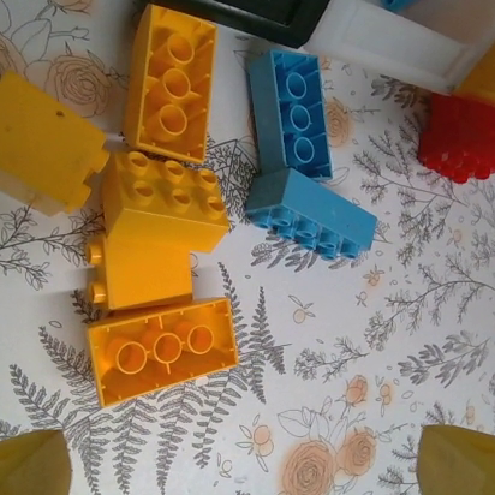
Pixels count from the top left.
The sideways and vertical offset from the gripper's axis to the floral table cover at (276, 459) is 2.1 cm to the right and 12.7 cm down.
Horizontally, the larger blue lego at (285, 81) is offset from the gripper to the right.
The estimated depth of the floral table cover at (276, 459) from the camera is 25.3 cm.
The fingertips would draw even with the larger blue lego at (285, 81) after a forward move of 18.0 cm.
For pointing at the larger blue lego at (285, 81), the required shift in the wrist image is up.
